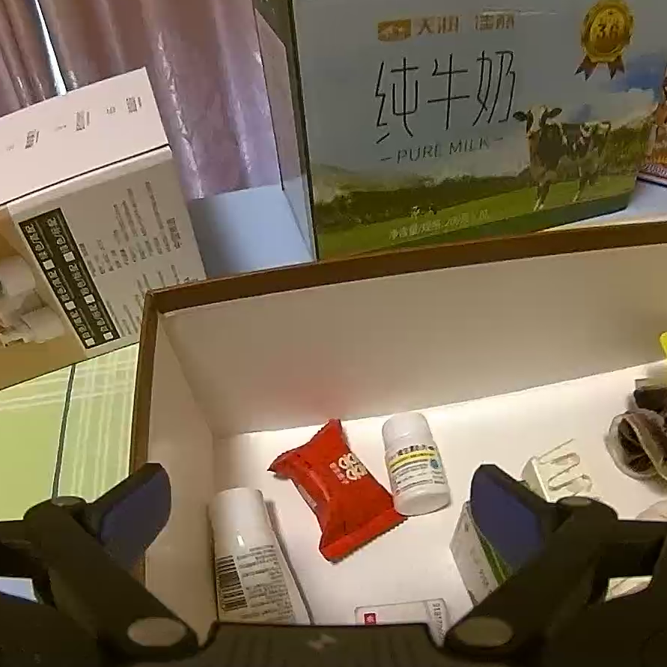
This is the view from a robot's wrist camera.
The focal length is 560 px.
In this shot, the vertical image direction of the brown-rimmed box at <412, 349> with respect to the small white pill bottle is up.
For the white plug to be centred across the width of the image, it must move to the left.
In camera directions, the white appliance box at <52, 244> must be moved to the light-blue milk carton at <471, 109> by 23.9 centimeters to the right, 8.4 centimeters up and 2.3 centimeters forward.
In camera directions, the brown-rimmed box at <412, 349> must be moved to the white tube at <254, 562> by 7.4 centimeters to the left, 9.7 centimeters down and 2.8 centimeters back.
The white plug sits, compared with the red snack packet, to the right in the photo.
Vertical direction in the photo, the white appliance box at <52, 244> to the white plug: down.
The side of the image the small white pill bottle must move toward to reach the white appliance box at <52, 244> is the left.
